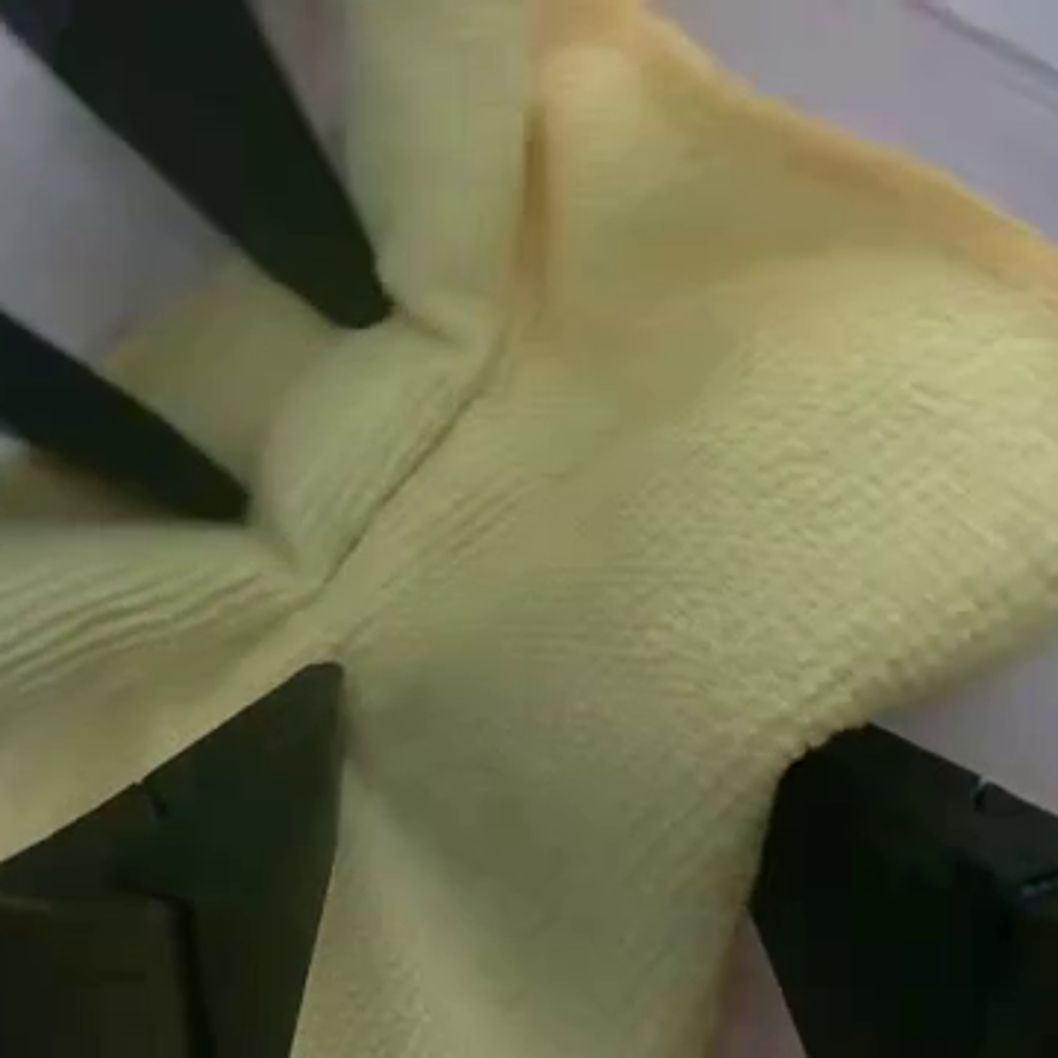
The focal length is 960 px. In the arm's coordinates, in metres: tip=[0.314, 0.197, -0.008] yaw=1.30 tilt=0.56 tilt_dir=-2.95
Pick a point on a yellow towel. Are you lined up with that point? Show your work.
Yellow towel: at (759, 439)
Where the gripper would land: (524, 694)
Gap right in the picture ≈ 0.027 m
Gap up in the picture ≈ 0.027 m
Picture right, in the arm's axes = (cos(yaw), sin(yaw)) = (cos(1.30), sin(1.30)) = (0.267, 0.964)
Picture up, in the arm's axes = (-sin(yaw), cos(yaw)) = (-0.964, 0.267)
Move = gap right × picture right + gap up × picture up = 0.027 × (0.267, 0.964) + 0.027 × (-0.964, 0.267) = (-0.019, 0.033) m
Target = tip + move = (0.314, 0.197) + (-0.019, 0.033) = (0.295, 0.230) m
Length of the move = √((-0.019)² + 0.033²) = 0.038 m
Lined up (within 0.02 m)? 0.038 ≥ 0.02, so no
